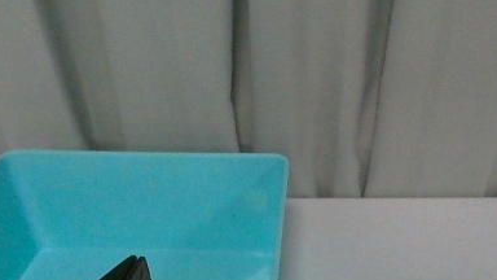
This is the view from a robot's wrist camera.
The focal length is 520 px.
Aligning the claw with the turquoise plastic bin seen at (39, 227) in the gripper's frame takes 246 millimetres to the left and 222 millimetres down.
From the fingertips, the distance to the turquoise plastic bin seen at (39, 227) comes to 440 millimetres.
